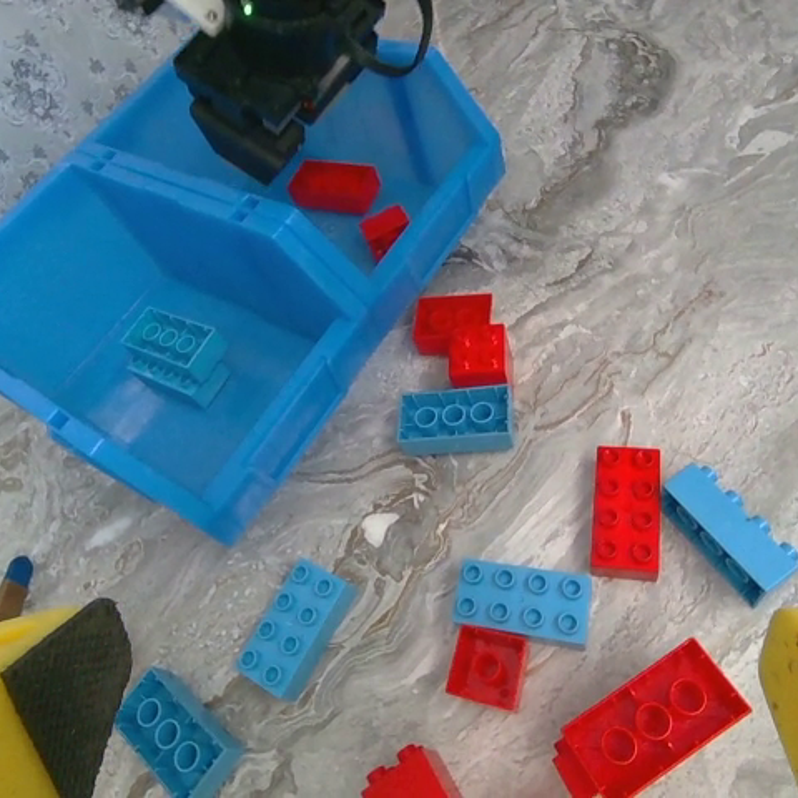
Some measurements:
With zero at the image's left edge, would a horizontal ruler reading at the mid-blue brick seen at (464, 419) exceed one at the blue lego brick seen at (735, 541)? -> no
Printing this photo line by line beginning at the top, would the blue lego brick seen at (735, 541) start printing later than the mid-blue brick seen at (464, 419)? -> yes
